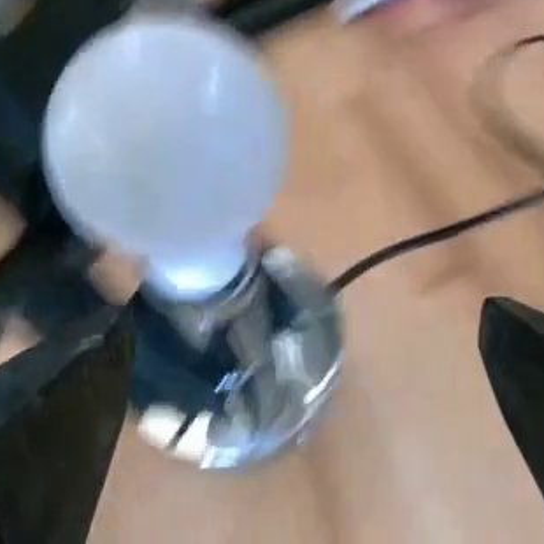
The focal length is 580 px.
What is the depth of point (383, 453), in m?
0.26
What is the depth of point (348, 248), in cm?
33.4
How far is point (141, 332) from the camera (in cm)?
20.1
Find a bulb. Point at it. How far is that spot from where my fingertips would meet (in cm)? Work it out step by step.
Where the fingertips would meet: pixel (317, 328), depth ≈ 10.9 cm
Bulb: pixel (165, 116), depth ≈ 12.7 cm
Forward = object depth - fingertip depth = 12.7 - 10.9 = 1.8 cm
Right of the fingertips ≈ -3.2 cm
Down from the fingertips ≈ -4.4 cm
Distance = √(forward² + right² + down²) = √(1.8² + (-3.2)² + (-4.4)²) = 5.7 cm
